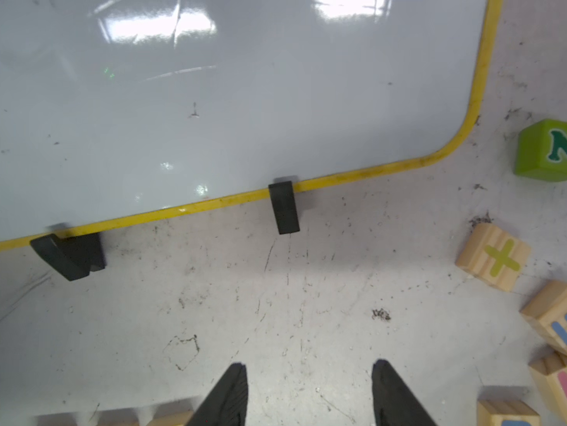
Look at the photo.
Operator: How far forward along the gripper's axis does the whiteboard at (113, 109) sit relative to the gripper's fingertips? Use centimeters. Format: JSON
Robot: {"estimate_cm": 6.9}
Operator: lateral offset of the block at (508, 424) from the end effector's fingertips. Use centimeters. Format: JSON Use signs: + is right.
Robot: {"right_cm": 12.1}
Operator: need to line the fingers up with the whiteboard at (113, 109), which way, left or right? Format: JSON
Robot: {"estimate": "left"}
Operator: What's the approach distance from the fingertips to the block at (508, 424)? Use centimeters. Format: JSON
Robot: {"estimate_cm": 2.9}
